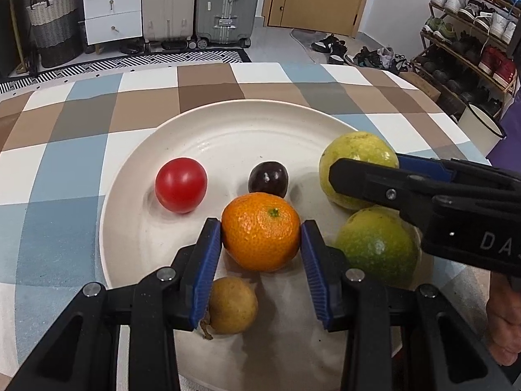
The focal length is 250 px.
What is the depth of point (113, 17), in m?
1.106
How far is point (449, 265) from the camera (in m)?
0.146
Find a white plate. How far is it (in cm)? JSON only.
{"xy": [284, 360], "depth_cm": 9.7}
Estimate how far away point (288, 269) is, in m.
0.134
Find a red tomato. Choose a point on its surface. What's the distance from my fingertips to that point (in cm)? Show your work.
Where the fingertips would meet: pixel (259, 227), depth ≈ 13.1 cm
Red tomato: pixel (181, 181), depth ≈ 13.0 cm
Ahead = object depth − fingertip depth = 13.0 − 13.1 = -0.1 cm
Right of the fingertips ≈ -4.2 cm
Down from the fingertips ≈ -2.4 cm
Straight-line distance = √(ahead² + right² + down²) = √((-0.1)² + (-4.2)² + (-2.4)²) = 4.8 cm
